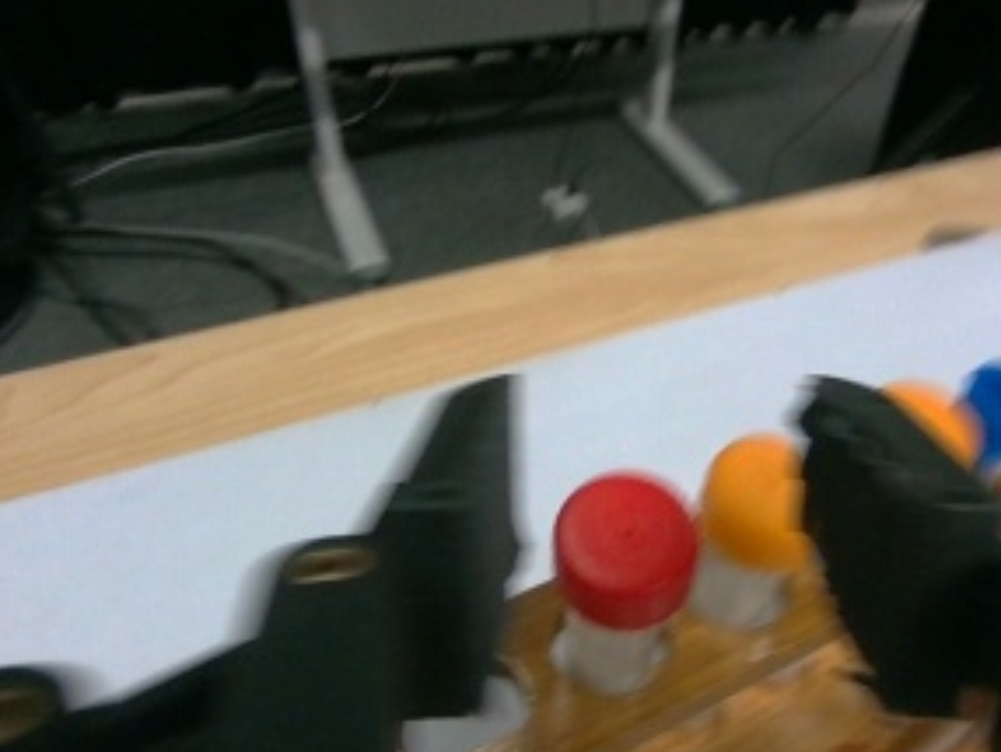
Q1. In this picture, how far from the camera is the red-capped test tube at (624, 526)?
A1. 10.9 cm

Q2. Find the true width of the red-capped test tube at (624, 526).
A2. 1.8 cm

Q3. The orange-capped tube at (754, 543) is how far from the camera?
A3. 12.3 cm

